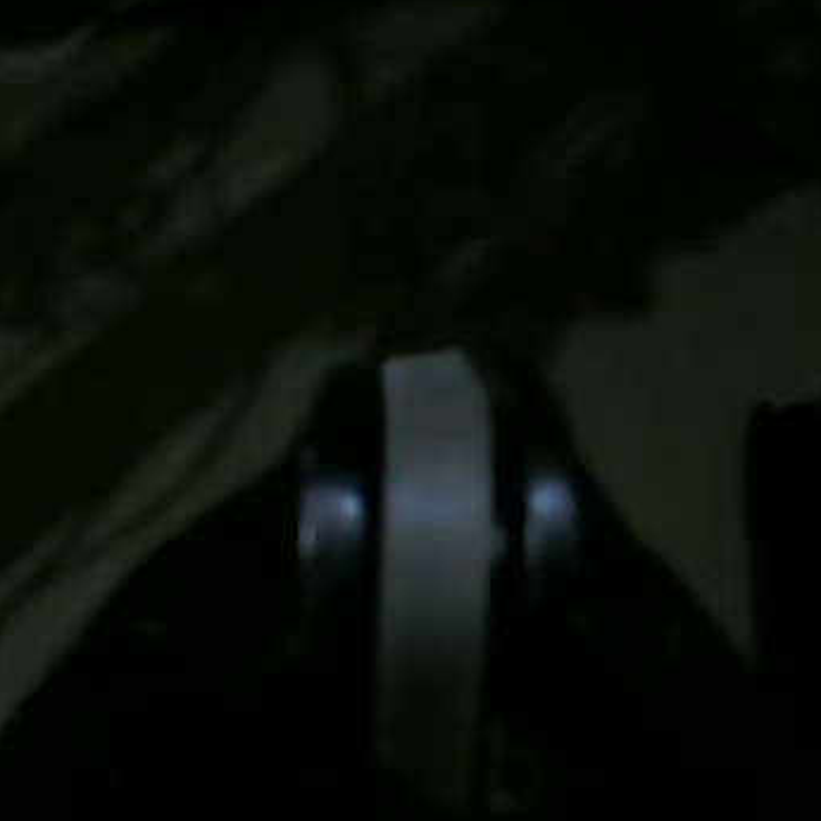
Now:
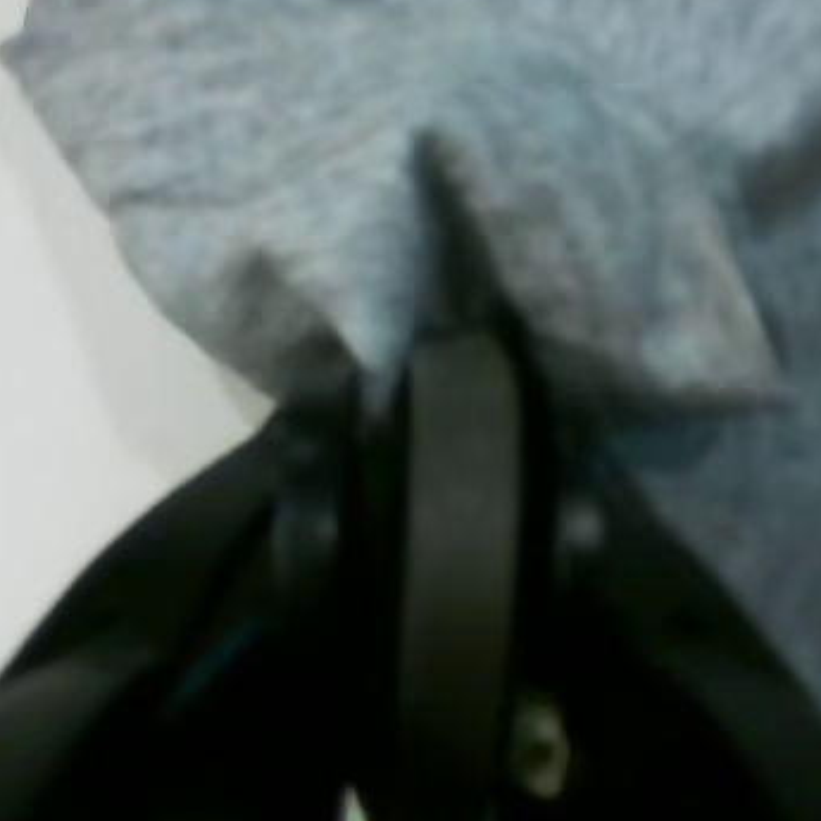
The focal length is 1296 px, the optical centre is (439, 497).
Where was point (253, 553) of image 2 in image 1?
on the gripper
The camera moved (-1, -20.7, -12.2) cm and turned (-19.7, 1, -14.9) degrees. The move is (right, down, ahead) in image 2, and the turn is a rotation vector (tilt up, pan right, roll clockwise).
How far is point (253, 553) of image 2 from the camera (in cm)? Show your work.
Same point in image 1: it moves with the camera, so can't triangulate
Depth by eye ≈ 9.5 cm
